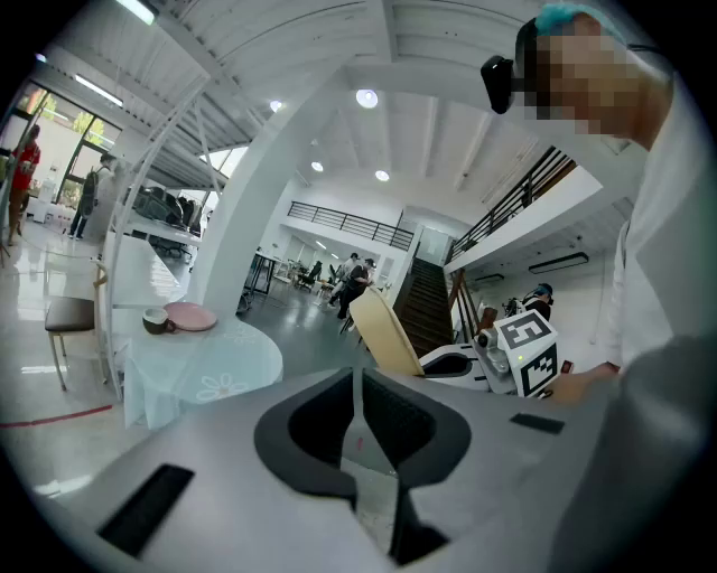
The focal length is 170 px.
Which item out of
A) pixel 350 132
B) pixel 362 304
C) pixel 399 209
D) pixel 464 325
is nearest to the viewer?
pixel 362 304

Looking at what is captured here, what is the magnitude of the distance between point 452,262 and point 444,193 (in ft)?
9.792

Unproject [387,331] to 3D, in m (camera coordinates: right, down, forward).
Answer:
(0.034, 0.057, 0.203)

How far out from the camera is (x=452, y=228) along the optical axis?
5728 millimetres

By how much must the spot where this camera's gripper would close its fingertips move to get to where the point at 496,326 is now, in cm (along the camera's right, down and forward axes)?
(17.9, 0.2, 8.0)

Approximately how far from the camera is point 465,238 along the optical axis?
4621 millimetres

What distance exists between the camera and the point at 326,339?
7.822 feet

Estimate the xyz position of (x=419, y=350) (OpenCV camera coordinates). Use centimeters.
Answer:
(97.1, 105.1, 254.0)

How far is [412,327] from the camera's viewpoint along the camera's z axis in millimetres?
2880

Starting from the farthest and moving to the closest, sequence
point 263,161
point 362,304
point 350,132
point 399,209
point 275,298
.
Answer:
point 399,209 → point 350,132 → point 275,298 → point 263,161 → point 362,304

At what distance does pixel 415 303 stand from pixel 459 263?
6.352ft

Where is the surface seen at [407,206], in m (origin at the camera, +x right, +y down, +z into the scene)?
(1.834, -3.033, 5.986)

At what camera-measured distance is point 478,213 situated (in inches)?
212.12

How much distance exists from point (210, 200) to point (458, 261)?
711.7 centimetres

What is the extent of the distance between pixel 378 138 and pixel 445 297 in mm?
5341

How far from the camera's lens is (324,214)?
21.272 ft

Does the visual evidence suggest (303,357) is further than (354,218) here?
No

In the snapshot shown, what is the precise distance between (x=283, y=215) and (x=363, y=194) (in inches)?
135.58

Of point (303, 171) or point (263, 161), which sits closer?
point (263, 161)

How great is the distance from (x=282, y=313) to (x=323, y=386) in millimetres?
2843

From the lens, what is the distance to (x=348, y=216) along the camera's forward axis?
6.276 metres

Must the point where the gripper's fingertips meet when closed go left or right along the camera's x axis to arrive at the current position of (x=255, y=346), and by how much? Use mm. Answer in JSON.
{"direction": "left", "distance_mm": 470}

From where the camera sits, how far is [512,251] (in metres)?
2.346

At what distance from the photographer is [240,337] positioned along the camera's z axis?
0.674 m

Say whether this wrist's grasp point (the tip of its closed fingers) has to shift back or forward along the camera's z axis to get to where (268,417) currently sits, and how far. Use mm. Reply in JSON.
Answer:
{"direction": "back", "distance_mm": 61}

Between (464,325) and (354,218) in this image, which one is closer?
(464,325)

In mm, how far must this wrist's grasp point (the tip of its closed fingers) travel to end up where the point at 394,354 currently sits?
108
